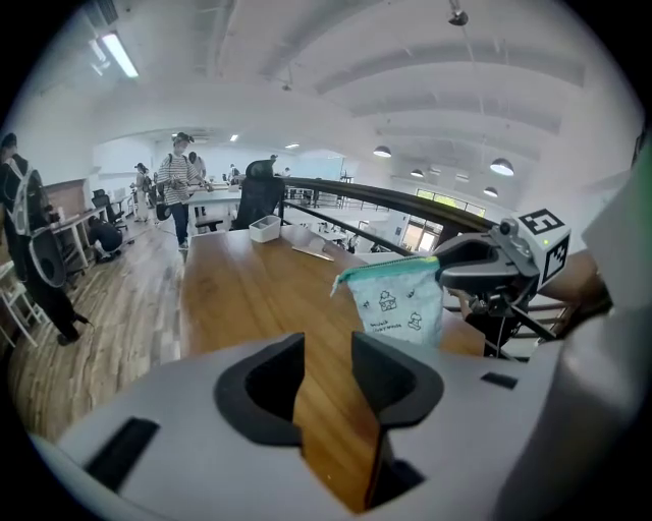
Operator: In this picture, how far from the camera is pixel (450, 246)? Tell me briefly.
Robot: Roughly 17.1 centimetres from the viewpoint.
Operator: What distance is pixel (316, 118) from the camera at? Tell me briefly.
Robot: 335.1 centimetres.
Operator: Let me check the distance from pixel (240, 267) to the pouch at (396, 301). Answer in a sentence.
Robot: It comes to 44.2 centimetres.
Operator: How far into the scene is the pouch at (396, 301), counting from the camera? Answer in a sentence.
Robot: That's 16.7 centimetres.
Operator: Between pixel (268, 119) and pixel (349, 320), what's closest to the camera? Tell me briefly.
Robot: Pixel (349, 320), I think.
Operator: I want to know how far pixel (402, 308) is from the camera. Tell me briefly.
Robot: Maybe 16.6 centimetres.
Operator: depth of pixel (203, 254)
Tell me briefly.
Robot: About 46.0 centimetres.
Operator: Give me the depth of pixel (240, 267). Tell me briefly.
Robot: Depth: 43.9 centimetres.
